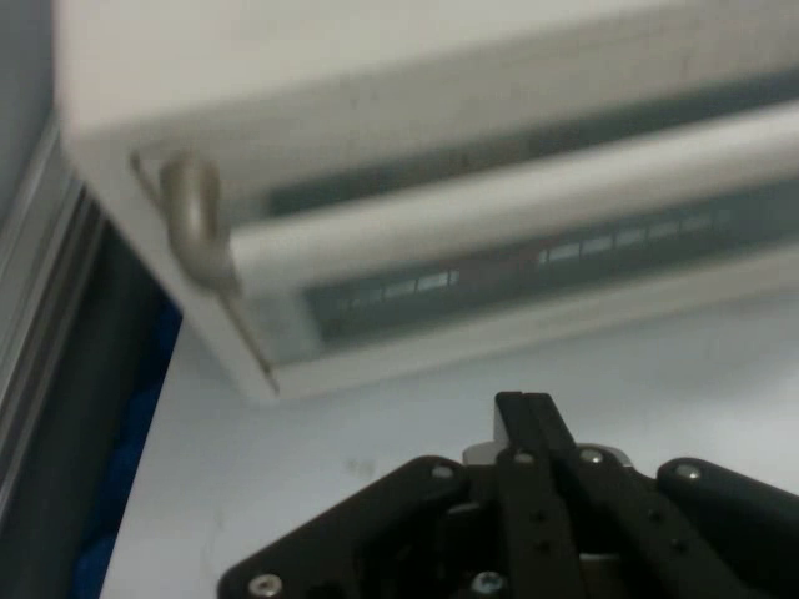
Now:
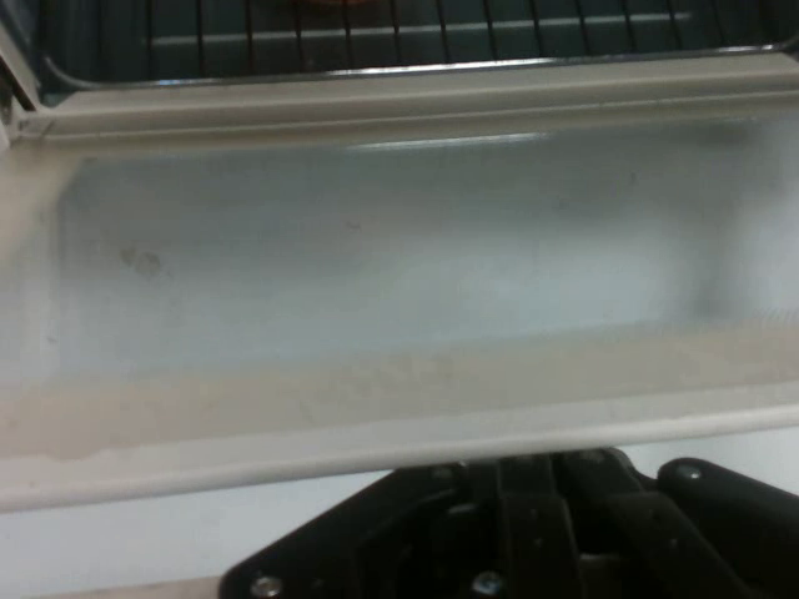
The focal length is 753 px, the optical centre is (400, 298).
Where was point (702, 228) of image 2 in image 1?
[775, 376]
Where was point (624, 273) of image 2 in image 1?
[722, 420]
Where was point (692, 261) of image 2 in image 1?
[772, 403]
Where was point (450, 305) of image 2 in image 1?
hidden
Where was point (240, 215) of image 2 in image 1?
[428, 413]
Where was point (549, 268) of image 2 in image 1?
[664, 424]
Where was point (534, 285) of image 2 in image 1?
[656, 438]
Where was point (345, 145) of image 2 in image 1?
[493, 349]
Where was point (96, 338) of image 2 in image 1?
hidden
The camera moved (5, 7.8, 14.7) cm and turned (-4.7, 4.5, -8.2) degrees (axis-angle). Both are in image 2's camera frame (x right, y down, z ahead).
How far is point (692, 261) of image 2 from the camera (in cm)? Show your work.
In image 1: (772, 403)
Lens distortion: small
Corrected for the turn = (772, 403) rotated by (4.7, -4.5, 8.2) degrees = (684, 384)
Parallax in y = 384 − 261 = 123 px
Pixels from centre = 384 − 298 = 86 px
Depth = (focal length × move down − pixels from centre × move ahead) / parallax = (753 × 7.8 − 86 × 14.7) / 123 = (5873.4 − 1264.2) / 123 = 4609.2 / 123 = 37.5 cm
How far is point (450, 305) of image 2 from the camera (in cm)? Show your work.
In image 1: hidden, so can't triangulate
Depth ≈ 36.9 cm
